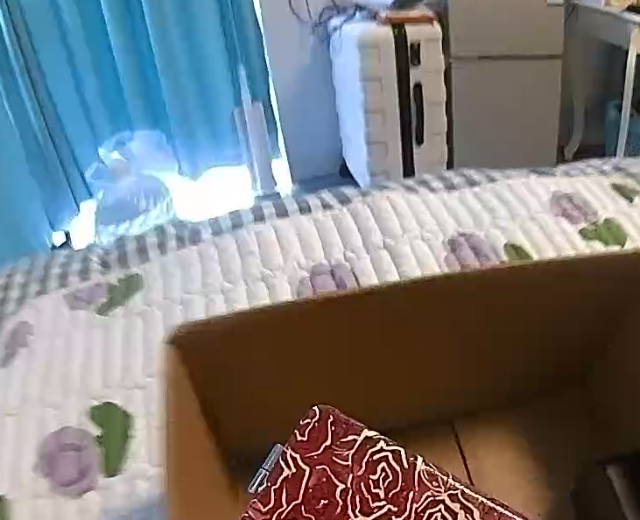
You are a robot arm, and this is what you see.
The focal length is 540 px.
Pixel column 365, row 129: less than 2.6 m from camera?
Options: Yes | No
Yes
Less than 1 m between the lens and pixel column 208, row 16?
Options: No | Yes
No
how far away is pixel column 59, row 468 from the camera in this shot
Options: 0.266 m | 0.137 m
0.266 m
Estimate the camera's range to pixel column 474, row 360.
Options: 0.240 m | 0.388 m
0.240 m
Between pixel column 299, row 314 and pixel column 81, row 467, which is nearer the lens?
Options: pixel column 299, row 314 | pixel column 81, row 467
pixel column 299, row 314
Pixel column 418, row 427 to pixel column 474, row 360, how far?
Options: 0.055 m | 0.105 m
0.055 m
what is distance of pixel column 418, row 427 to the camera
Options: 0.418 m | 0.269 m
0.269 m
